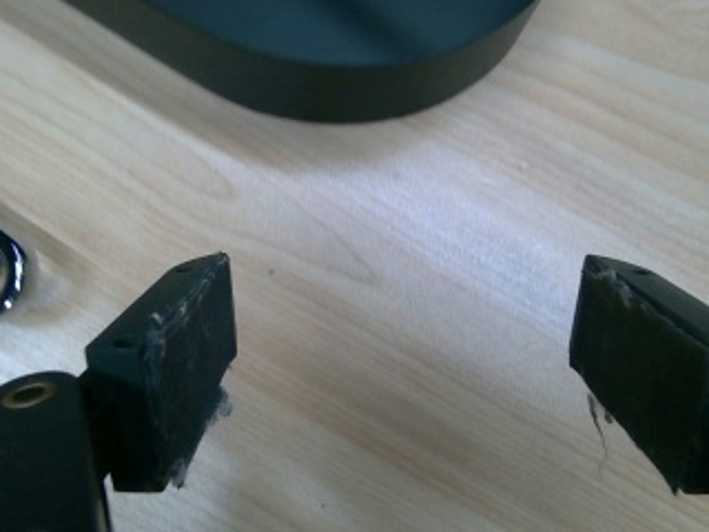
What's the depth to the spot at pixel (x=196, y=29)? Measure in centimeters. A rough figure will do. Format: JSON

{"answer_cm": 12}

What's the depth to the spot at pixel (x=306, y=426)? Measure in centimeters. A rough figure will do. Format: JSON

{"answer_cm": 13}

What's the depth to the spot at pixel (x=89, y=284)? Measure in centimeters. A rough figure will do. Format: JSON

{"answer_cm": 13}

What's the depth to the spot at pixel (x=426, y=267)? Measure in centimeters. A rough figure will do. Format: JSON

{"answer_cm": 14}

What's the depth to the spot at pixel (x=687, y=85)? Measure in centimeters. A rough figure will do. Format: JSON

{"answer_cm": 17}

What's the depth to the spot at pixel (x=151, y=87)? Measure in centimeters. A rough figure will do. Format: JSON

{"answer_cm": 15}

